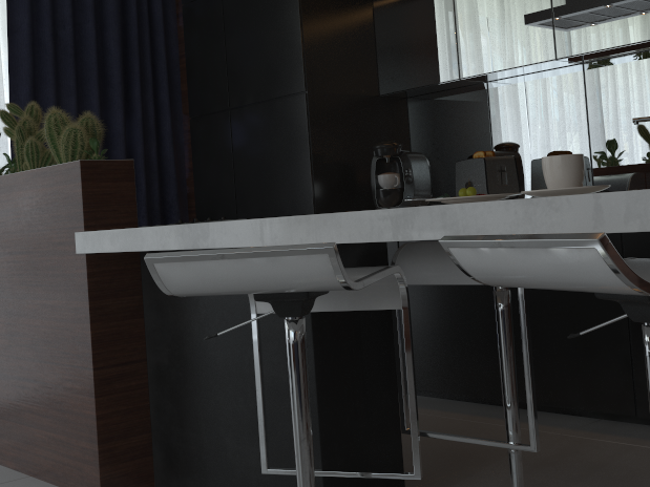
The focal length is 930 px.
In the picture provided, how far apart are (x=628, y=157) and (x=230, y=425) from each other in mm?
2129

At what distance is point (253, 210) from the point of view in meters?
4.48

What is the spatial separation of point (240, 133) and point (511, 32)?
140 cm

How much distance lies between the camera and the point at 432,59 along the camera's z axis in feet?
13.8

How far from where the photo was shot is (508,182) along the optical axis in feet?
12.6

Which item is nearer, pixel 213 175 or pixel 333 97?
pixel 333 97

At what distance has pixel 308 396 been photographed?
1.88 m

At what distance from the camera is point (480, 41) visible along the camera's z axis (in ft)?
13.1

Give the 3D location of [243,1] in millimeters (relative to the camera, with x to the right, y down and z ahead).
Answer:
(-398, -1176, 4435)

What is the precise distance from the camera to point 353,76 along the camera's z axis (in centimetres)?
436

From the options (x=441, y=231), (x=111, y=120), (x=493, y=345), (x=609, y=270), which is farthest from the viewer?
(x=111, y=120)

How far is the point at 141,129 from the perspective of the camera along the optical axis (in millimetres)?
4657

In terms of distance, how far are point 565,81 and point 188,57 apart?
1.96 m

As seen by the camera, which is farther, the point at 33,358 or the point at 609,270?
the point at 33,358

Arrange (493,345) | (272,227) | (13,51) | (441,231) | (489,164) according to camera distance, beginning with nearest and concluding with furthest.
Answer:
(441,231) → (272,227) → (493,345) → (489,164) → (13,51)

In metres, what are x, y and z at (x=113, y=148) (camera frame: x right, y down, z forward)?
(-1.06, -0.47, 4.59)

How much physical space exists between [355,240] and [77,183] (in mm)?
1161

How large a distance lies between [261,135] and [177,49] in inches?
33.7

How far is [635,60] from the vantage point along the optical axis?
146 inches

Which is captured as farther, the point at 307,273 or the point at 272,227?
the point at 272,227

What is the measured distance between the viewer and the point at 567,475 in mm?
2601

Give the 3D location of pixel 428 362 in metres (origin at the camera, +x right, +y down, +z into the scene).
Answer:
(0.41, 0.47, 3.73)

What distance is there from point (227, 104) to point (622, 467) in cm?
268
